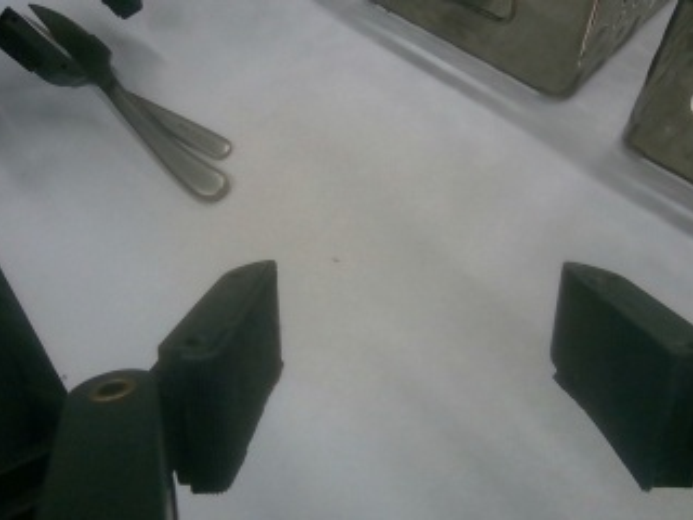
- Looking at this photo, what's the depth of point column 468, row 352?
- About 18.8 centimetres
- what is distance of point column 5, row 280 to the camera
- About 26.0 centimetres
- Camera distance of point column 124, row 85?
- About 30.8 centimetres
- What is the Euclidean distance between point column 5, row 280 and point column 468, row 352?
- About 24.3 centimetres
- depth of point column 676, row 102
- About 17.4 centimetres
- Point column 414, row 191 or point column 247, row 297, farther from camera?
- Point column 414, row 191
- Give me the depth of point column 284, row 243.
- About 23.0 centimetres
